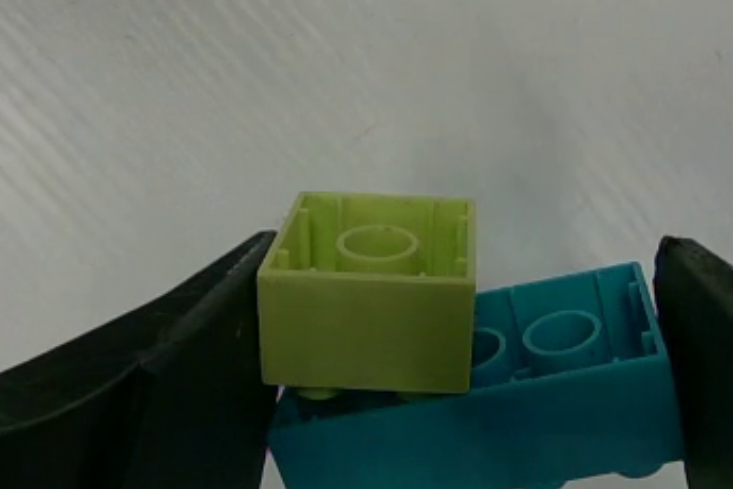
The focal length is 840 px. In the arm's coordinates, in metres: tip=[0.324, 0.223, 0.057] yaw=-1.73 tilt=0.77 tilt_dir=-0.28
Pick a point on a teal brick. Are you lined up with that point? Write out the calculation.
Teal brick: pixel (544, 428)
Spot straight below the gripper: (472, 254)
Offset right in the picture ≈ 0.009 m
Offset up in the picture ≈ -0.022 m
Picture right, in the arm's axes = (cos(yaw), sin(yaw)) = (cos(-1.73), sin(-1.73)) = (-0.159, -0.987)
Picture up, in the arm's axes = (-sin(yaw), cos(yaw)) = (0.987, -0.159)
Move = offset right × picture right + offset up × picture up = 0.009 × (-0.159, -0.987) + (-0.022) × (0.987, -0.159) = (-0.023, -0.005) m
Target = tip + move = (0.324, 0.223) + (-0.023, -0.005) = (0.301, 0.218) m
Distance to move = √((-0.023)² + (-0.005)²) = 0.024 m
Lined up (within 0.02 m)? 0.024 ≥ 0.02, so no
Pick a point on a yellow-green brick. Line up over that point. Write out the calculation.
Yellow-green brick: pixel (364, 290)
Spot straight below the gripper: (472, 254)
Offset right in the picture ≈ -0.018 m
Offset up in the picture ≈ 0.001 m
Picture right, in the arm's axes = (cos(yaw), sin(yaw)) = (cos(-1.73), sin(-1.73)) = (-0.159, -0.987)
Picture up, in the arm's axes = (-sin(yaw), cos(yaw)) = (0.987, -0.159)
Move = offset right × picture right + offset up × picture up = -0.018 × (-0.159, -0.987) + 0.001 × (0.987, -0.159) = (0.004, 0.018) m
Target = tip + move = (0.324, 0.223) + (0.004, 0.018) = (0.328, 0.241) m
Distance to move = √(0.004² + 0.018²) = 0.018 m
Already lined up (within 0.02 m)? 0.018 < 0.02, so yes
